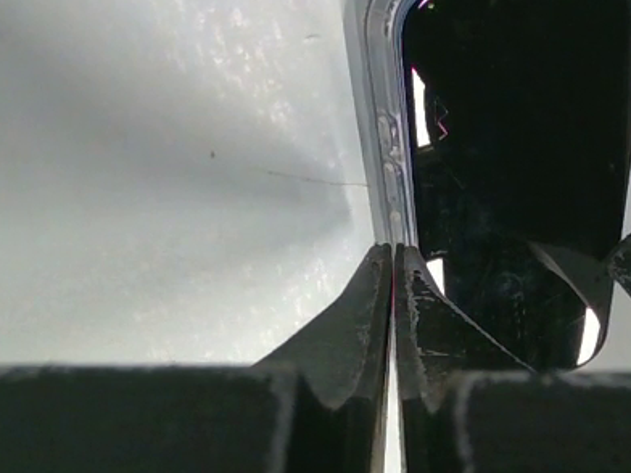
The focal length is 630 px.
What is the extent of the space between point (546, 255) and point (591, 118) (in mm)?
39

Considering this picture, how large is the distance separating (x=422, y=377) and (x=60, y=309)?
3.66 inches

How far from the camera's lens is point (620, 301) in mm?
248

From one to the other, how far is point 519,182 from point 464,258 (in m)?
0.023

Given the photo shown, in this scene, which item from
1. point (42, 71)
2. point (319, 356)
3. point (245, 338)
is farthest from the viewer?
point (245, 338)

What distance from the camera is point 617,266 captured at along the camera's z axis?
18.2 centimetres

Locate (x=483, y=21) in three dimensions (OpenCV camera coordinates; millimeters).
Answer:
(36, -46, 128)

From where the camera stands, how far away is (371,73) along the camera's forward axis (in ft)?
0.464

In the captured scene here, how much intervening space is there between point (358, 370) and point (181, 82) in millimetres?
75

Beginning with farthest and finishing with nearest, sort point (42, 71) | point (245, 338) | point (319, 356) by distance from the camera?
point (245, 338), point (42, 71), point (319, 356)

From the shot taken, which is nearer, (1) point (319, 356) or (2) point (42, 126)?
(1) point (319, 356)

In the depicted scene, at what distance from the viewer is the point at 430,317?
0.318 feet

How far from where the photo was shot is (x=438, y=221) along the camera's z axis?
5.84 inches

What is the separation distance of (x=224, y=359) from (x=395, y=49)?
0.295 ft

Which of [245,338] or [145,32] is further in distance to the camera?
[245,338]

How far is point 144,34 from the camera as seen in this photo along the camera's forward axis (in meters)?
0.119

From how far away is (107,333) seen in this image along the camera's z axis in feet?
0.486

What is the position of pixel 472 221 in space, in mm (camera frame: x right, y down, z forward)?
(39, -4, 151)

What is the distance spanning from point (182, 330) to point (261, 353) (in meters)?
0.024

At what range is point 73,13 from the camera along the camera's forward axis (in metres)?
0.113

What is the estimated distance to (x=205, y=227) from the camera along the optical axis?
5.73 inches

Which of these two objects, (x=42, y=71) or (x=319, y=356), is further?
(x=42, y=71)

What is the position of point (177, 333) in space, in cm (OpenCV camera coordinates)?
(-3.2, 2.3, 15.7)
